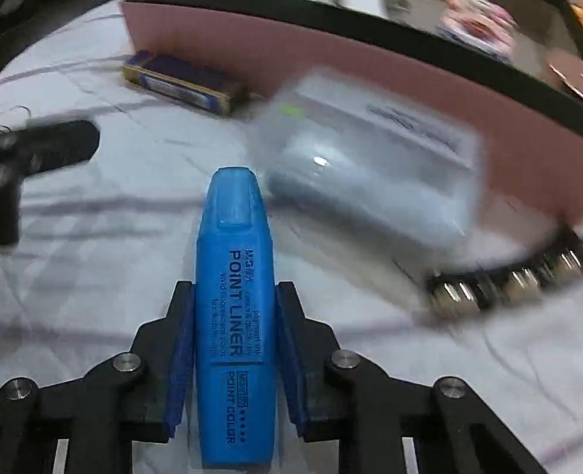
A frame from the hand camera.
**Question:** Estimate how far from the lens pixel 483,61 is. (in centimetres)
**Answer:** Its depth is about 11.3 centimetres.

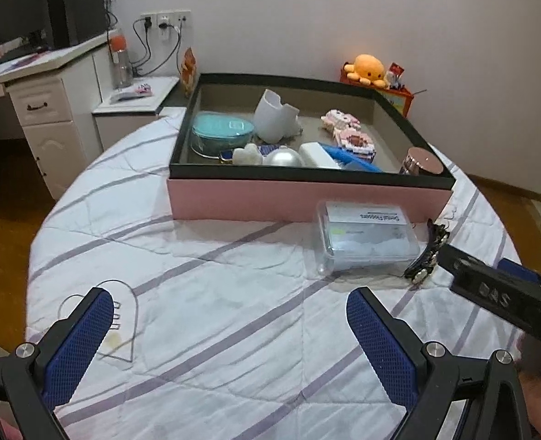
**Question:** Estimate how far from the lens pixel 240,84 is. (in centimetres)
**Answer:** Its depth is about 37.9 centimetres.

